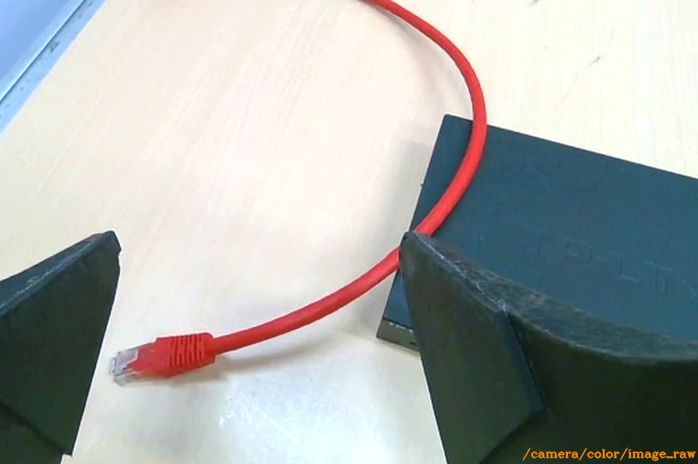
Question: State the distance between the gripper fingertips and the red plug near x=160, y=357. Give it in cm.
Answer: Approximately 7.8 cm.

